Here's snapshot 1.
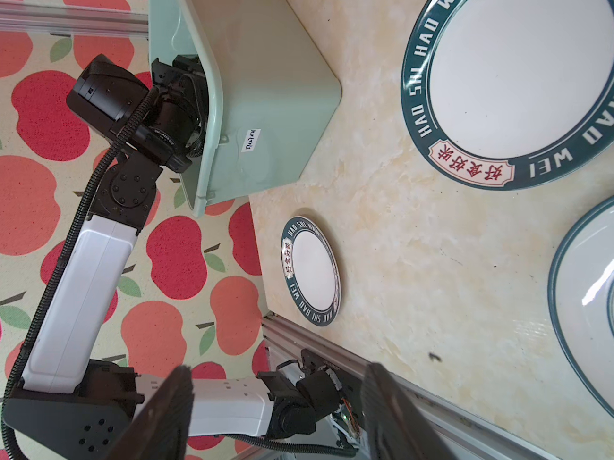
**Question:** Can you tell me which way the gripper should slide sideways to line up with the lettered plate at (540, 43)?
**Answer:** right

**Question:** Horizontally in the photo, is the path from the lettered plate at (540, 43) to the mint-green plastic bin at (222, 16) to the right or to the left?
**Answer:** left

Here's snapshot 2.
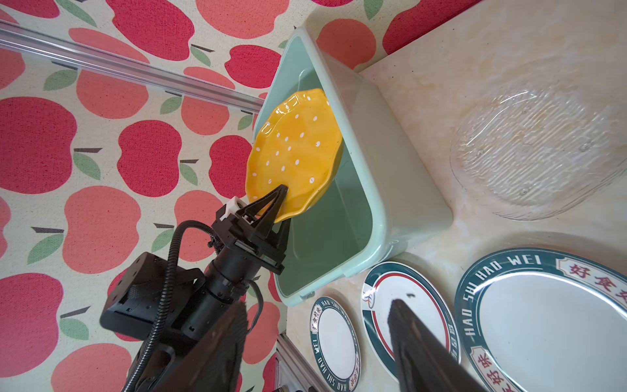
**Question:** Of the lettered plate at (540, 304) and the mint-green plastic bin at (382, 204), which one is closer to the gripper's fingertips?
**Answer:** mint-green plastic bin

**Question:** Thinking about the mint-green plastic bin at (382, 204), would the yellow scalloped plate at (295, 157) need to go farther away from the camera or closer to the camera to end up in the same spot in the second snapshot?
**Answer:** closer

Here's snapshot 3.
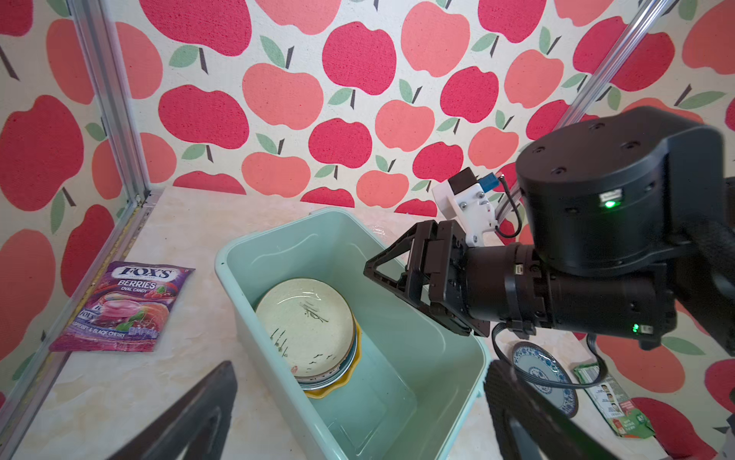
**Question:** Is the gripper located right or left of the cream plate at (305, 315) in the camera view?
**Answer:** right

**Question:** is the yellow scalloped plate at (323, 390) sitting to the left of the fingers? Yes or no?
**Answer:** Yes.

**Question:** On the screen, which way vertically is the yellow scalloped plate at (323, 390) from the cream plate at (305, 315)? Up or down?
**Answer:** down

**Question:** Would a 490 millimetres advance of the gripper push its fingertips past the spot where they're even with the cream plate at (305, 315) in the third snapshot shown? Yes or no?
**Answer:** Yes.

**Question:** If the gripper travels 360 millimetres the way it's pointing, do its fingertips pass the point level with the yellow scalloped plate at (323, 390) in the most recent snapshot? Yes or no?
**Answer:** Yes.

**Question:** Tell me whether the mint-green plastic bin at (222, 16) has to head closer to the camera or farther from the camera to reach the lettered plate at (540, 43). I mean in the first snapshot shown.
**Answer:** closer

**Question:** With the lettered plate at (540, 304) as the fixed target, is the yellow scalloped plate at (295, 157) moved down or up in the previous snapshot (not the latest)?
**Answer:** down

